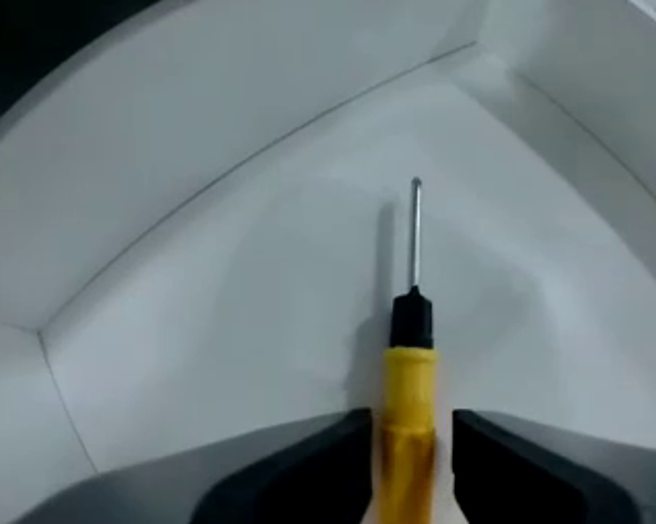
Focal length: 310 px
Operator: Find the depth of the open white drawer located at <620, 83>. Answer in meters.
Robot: 0.101 m
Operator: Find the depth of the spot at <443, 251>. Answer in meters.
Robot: 0.120 m
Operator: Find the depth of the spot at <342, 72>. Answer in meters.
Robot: 0.131 m
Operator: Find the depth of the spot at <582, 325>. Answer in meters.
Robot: 0.103 m
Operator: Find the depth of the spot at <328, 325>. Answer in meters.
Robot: 0.116 m
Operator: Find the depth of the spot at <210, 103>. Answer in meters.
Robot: 0.108 m
